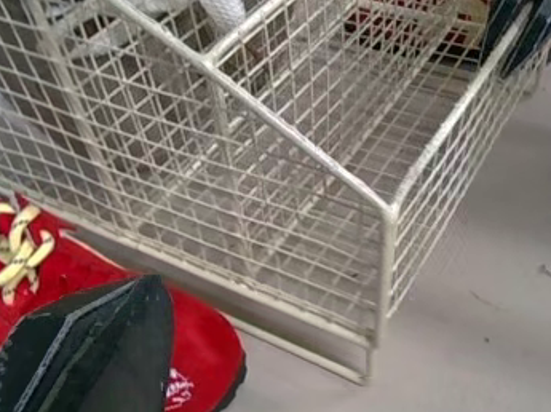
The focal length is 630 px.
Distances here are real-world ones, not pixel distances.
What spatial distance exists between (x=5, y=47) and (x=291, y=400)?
183 millimetres

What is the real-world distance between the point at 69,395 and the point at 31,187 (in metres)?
0.29

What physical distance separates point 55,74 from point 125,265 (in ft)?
0.36

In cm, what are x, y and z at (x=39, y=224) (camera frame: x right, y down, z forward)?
(-10.5, 0.8, 28.8)

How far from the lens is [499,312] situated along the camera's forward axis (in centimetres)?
28.9

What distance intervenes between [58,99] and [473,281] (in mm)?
206

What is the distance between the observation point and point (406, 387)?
0.27m

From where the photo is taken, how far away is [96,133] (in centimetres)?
27.5

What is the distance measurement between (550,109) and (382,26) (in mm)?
125

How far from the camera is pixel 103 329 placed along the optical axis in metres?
0.07

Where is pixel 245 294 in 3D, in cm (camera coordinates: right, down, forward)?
(-1.3, 4.0, 28.7)

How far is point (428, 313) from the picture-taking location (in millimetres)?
293

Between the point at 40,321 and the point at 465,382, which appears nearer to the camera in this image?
the point at 40,321

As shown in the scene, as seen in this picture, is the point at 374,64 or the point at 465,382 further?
the point at 374,64

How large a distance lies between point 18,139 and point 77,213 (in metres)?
0.04

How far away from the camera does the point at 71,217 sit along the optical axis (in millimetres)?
319

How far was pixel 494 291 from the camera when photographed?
298mm

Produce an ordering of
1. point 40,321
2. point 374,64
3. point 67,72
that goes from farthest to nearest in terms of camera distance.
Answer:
point 374,64
point 67,72
point 40,321

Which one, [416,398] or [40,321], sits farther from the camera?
[416,398]

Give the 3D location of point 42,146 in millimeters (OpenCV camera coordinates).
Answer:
(-106, -27, 296)

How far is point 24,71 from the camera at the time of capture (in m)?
0.26

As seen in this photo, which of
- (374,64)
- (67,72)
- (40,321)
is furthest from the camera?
(374,64)

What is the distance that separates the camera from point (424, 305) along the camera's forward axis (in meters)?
0.30
